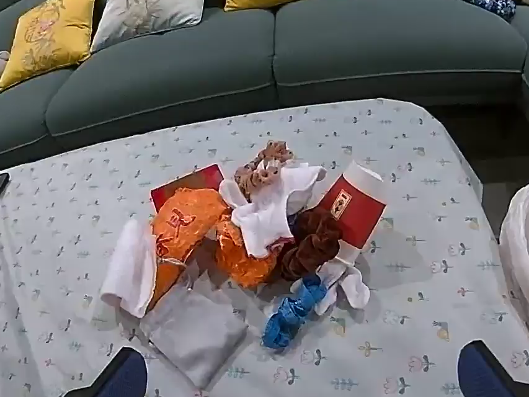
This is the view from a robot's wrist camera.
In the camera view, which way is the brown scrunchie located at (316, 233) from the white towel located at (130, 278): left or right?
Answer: Right.
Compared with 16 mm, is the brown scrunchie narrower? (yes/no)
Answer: No.
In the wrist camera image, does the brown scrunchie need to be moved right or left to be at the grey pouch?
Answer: Left.
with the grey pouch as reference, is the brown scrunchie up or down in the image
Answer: Up.
